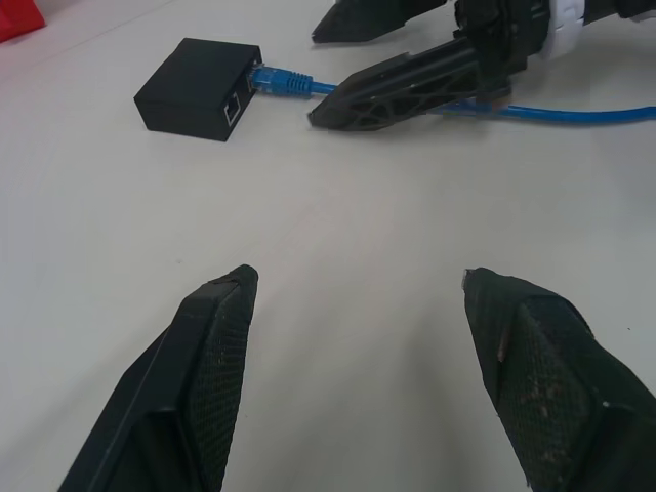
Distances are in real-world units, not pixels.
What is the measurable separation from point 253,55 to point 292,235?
0.104 m

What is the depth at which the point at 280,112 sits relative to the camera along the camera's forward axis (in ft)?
0.671

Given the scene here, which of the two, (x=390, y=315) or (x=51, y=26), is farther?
(x=51, y=26)

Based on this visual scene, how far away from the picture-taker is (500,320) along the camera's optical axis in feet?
0.265

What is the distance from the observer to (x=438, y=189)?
0.560ft

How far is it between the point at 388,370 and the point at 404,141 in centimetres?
10.7

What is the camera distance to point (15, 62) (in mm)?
254

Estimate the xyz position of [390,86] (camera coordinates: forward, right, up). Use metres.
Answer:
(0.160, 0.024, 0.064)

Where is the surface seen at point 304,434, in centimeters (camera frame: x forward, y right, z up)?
(11.7, -0.7, -5.4)

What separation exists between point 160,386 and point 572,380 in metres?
0.062

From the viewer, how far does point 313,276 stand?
15.2 centimetres

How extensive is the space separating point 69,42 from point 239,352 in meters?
0.282

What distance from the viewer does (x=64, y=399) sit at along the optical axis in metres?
0.130

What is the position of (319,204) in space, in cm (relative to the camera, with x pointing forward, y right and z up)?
(17.1, -0.4, 1.8)

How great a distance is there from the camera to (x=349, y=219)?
0.165m

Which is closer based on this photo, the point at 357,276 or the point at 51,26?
the point at 357,276

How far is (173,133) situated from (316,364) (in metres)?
0.139

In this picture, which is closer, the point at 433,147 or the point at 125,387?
the point at 125,387

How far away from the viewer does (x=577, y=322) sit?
69 mm

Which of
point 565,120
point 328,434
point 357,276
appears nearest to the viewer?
point 328,434

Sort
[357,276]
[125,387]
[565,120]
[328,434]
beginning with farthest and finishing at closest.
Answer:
[565,120], [357,276], [328,434], [125,387]

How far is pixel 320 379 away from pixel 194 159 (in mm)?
121

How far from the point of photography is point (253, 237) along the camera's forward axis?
16.4 cm
